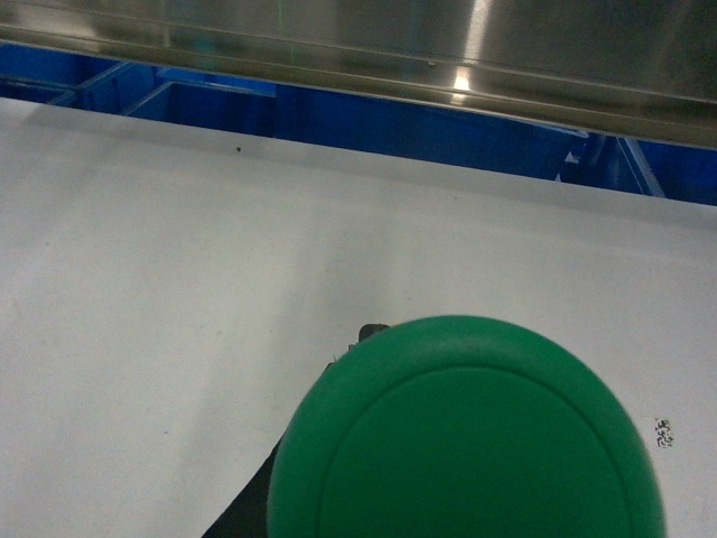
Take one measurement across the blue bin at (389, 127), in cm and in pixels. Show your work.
Actual span ≈ 46.1 cm
Edge pixels: (278, 110), (567, 154)
Span in the image = √((567 − 278)² + (154 − 110)²) = 292 px
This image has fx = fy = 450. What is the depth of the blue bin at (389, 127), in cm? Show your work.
Depth = focal length × actual span ÷ span in the image = 450 × 46.1 ÷ 292 = 71.0 cm
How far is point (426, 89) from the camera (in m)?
0.34
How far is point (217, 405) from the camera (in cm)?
27.0
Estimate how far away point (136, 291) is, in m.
0.32
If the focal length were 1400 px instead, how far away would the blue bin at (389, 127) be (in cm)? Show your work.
Depth = focal length × actual span ÷ span in the image = 1400 × 46.1 ÷ 292 = 221.0 cm
